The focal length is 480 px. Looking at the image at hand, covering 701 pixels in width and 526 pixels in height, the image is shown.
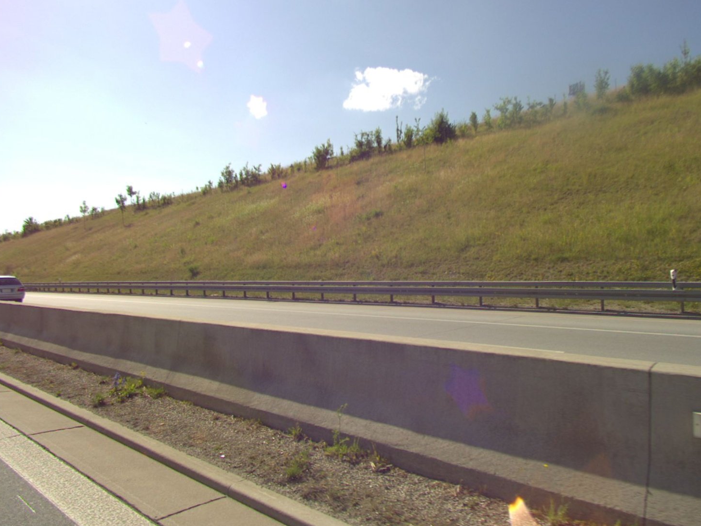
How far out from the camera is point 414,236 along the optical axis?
26.7 metres

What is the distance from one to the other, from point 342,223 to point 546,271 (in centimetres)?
1764

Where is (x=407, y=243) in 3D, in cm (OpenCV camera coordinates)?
(309, -101, 2634)

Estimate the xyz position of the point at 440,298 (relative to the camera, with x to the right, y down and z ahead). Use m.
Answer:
(3.62, 1.39, 19.40)

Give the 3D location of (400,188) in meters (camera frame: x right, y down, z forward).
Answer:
(3.74, -5.52, 36.72)

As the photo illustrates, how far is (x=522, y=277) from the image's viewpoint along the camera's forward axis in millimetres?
19291

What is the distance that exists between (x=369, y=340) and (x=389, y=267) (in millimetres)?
15127

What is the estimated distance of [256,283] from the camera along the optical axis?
29618 mm

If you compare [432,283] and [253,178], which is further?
[253,178]

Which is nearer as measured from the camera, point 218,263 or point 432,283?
point 432,283

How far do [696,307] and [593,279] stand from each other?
12.7ft

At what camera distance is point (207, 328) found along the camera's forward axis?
12228 mm

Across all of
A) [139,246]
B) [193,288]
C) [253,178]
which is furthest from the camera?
[253,178]

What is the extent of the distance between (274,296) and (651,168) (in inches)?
799

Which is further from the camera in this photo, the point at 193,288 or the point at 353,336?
the point at 193,288

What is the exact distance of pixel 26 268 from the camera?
7257cm

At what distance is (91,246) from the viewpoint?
224 ft

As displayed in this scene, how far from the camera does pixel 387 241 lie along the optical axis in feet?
91.2

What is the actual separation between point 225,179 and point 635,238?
6326 centimetres

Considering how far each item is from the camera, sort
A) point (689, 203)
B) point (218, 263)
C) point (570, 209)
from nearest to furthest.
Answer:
point (689, 203) → point (570, 209) → point (218, 263)

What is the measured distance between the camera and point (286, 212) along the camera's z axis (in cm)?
4458

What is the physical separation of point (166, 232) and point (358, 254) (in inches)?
1478

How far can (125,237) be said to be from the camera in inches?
2560
